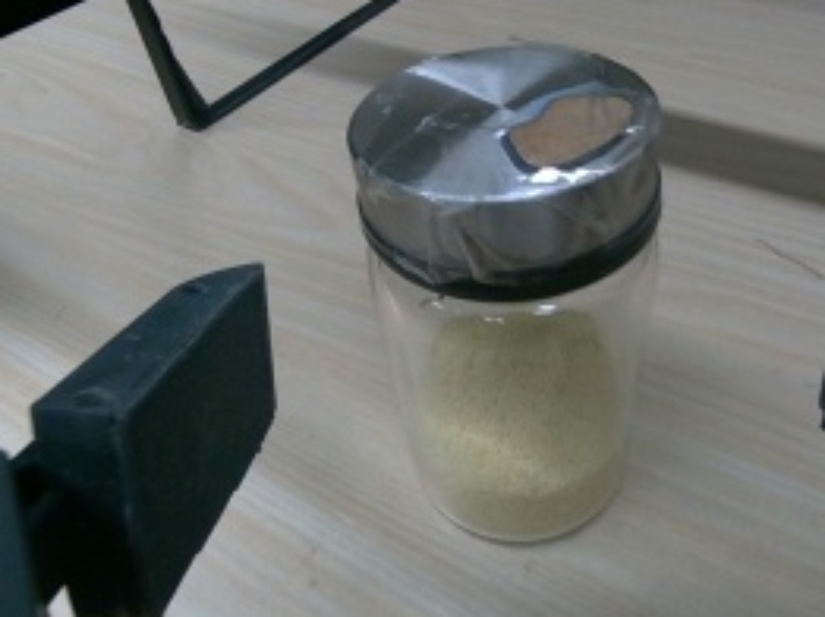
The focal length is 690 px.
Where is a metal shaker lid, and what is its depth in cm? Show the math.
Location: (502, 136)
Edge pixels: (357, 171), (656, 171)
Size in pixels = 656 − 357 = 299 px
Physical size ≈ 4.8 cm
Distance = focal length × physical size ÷ size in pixels = 690 × 4.8 ÷ 299 = 11.1 cm
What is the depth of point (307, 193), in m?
0.283
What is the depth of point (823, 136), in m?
0.294
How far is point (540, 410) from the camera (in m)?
0.134
